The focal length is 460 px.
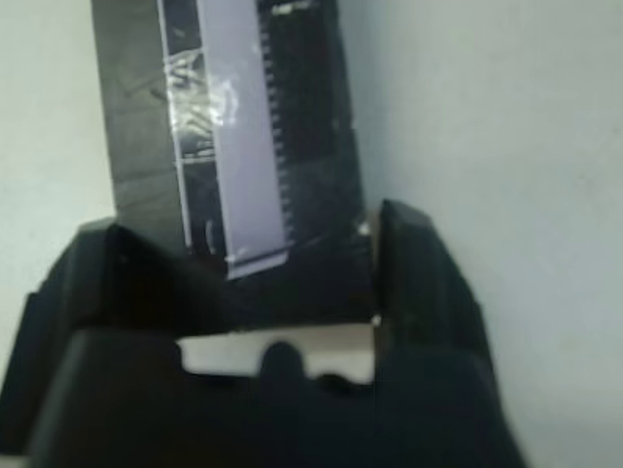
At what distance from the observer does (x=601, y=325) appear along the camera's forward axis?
11.1cm

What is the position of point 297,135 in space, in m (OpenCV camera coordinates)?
(-0.003, -0.020, 0.094)

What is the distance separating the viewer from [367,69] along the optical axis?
0.425 feet

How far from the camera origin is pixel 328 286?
0.090 meters

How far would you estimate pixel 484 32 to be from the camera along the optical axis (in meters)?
0.126

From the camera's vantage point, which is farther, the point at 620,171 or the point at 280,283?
the point at 620,171

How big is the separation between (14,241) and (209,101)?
81 millimetres

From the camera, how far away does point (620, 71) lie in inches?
4.69

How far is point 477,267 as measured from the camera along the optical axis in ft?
0.388

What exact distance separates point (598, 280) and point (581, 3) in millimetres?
67

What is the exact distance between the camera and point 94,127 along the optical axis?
0.136m

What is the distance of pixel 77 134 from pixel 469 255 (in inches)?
4.59

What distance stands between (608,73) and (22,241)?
160 millimetres

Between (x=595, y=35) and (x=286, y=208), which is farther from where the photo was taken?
(x=595, y=35)

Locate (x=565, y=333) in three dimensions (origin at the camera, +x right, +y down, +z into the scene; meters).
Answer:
(0.057, 0.023, 0.112)

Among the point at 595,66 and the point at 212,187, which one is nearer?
the point at 212,187

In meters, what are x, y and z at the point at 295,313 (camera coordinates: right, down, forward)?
(-0.003, 0.015, 0.090)

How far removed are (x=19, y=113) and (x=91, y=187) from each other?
3.8 cm

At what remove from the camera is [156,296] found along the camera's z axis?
92 mm

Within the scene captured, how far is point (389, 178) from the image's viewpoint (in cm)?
12.4

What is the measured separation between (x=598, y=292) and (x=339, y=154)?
0.067 m
